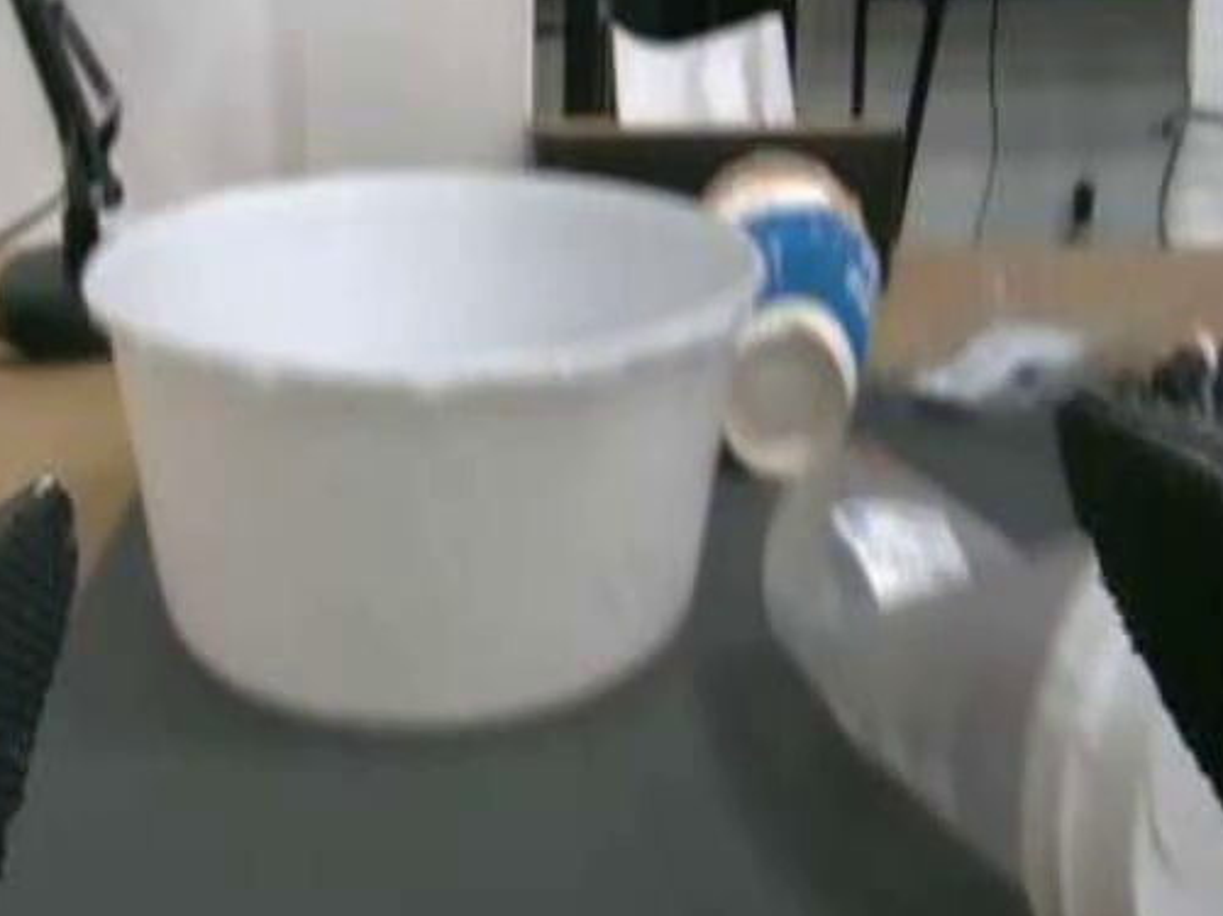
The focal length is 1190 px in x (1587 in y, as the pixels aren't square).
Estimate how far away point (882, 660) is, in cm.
27.1
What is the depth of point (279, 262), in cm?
47.4
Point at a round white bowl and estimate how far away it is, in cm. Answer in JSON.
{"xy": [421, 438], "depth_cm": 29.8}
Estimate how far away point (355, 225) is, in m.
0.49
